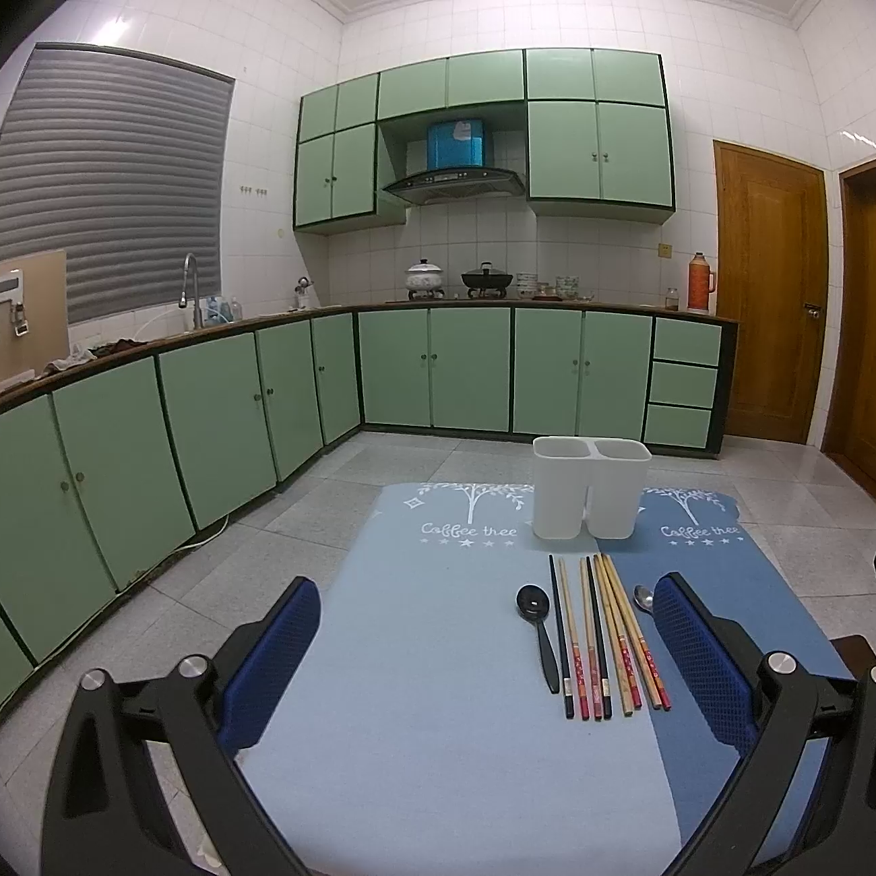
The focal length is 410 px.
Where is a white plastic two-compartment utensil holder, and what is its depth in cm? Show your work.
Location: (593, 478)
Edge pixels: (534, 488), (643, 488)
Size in the image = 643 - 534 = 109 px
True size ~ 14.3 cm
Depth = focal length * true size / size in the image = 410 * 14.3 / 109 = 53.8 cm
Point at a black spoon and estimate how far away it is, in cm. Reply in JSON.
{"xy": [533, 604], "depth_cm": 41.3}
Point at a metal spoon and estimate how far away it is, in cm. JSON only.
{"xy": [641, 594], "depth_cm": 42.4}
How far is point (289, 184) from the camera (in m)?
2.053
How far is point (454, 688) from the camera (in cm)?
32.4
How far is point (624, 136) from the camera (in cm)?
159.5
